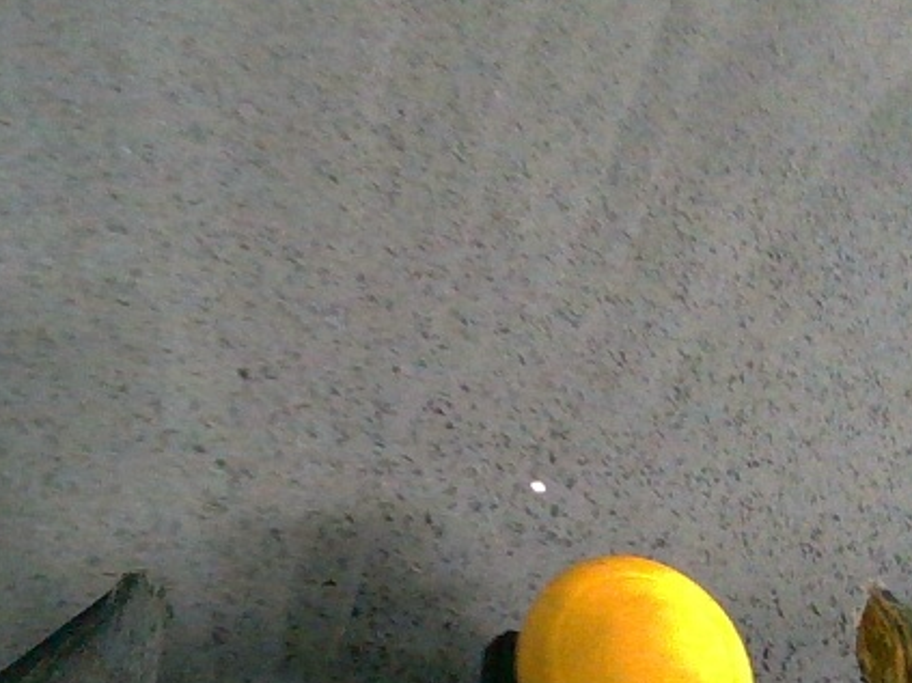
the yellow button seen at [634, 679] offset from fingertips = 23 millimeters to the right, 28 millimeters down, 16 millimeters forward
